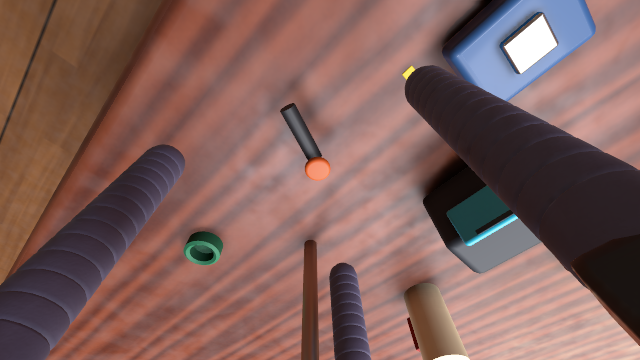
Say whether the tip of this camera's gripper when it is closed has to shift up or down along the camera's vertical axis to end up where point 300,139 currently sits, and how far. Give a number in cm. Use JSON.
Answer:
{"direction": "up", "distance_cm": 4.0}

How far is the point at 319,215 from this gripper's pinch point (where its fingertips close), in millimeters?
238

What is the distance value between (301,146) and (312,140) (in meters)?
0.012

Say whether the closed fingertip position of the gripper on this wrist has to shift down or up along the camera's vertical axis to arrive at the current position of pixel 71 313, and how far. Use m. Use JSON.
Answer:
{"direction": "down", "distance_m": 0.031}

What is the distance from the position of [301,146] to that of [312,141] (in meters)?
0.012

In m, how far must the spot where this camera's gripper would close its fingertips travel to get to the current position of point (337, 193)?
0.216

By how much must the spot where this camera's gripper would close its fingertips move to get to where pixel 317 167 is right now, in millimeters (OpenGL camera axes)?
(2, 13, -134)

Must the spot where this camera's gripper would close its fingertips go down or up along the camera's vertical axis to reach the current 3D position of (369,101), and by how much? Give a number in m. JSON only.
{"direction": "up", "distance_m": 0.083}

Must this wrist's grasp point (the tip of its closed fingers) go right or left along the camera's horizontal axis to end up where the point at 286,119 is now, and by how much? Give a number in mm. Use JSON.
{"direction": "left", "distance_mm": 27}

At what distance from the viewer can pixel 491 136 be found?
5.9 centimetres

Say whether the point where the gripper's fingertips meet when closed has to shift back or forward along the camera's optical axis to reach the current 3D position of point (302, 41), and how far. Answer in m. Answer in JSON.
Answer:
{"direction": "forward", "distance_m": 0.118}

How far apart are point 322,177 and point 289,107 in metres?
0.075

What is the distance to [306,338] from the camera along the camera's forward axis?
28.3cm

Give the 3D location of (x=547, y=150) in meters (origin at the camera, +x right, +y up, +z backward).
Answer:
(0.039, 0.005, -0.048)

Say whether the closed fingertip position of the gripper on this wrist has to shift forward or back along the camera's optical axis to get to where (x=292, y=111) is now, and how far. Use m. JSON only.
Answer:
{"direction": "forward", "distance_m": 0.115}

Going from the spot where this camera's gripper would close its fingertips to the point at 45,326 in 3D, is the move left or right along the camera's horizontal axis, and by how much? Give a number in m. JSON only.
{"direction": "left", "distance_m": 0.054}

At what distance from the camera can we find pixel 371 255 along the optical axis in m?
0.419

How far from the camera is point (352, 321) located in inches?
5.38

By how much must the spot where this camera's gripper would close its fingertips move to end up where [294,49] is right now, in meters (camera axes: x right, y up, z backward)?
(-0.019, 0.123, -0.122)

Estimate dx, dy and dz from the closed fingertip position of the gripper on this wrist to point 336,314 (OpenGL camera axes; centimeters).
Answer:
(1.3, -6.8, -0.2)
